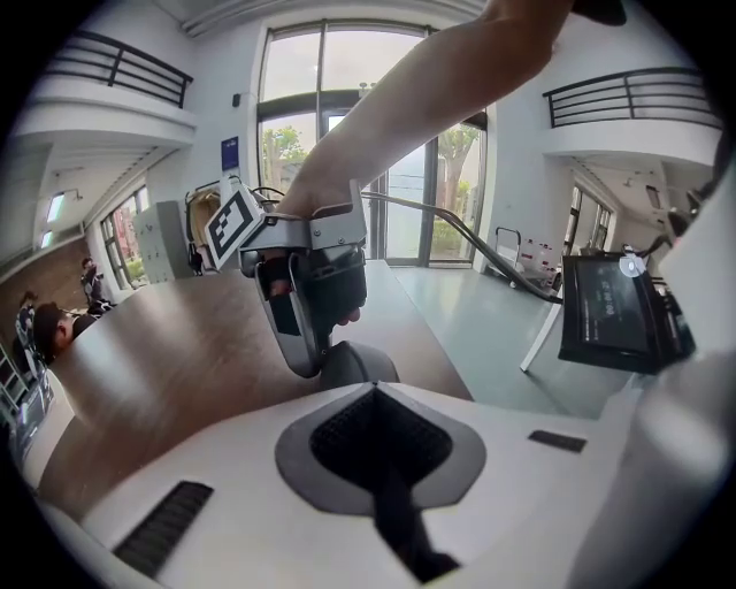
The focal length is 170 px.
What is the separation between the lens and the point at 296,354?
149 mm

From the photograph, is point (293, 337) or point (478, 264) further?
point (478, 264)

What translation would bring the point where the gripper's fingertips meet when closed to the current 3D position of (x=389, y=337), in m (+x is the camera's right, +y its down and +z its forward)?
(0.016, 0.005, 0.138)

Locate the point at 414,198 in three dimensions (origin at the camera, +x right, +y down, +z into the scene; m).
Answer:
(0.644, -1.513, 2.411)

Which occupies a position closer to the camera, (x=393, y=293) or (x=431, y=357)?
(x=431, y=357)

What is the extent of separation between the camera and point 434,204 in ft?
8.010

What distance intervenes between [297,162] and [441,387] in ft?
9.893

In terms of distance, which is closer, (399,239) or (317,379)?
(317,379)

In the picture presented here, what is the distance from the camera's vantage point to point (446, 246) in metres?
2.804

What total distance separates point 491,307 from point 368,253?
75.62 inches

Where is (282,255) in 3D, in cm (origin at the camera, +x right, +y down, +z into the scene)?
(-7.5, -3.5, 13.4)

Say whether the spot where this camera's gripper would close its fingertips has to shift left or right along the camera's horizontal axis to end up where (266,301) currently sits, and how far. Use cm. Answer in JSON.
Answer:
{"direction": "left", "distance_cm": 10.0}

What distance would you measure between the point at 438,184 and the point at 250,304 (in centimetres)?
293.7

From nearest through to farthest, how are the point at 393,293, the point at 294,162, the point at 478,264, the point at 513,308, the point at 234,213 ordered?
the point at 234,213 < the point at 393,293 < the point at 513,308 < the point at 294,162 < the point at 478,264

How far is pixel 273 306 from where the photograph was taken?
13.8 cm

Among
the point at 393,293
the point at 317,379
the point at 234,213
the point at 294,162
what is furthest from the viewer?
the point at 294,162

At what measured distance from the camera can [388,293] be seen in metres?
0.366

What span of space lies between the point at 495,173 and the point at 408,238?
5.682 feet

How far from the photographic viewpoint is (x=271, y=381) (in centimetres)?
17.6

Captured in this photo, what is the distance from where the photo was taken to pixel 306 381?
180mm

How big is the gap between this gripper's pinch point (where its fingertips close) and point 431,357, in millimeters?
125

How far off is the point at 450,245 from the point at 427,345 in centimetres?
302.3

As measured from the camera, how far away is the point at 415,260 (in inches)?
112.66

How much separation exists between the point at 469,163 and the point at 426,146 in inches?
30.14

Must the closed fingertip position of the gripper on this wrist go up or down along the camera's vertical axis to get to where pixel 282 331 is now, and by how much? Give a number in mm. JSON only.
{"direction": "up", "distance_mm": 22}

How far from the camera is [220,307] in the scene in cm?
31.8

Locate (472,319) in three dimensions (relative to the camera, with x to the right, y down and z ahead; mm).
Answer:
(987, 219, 1581)
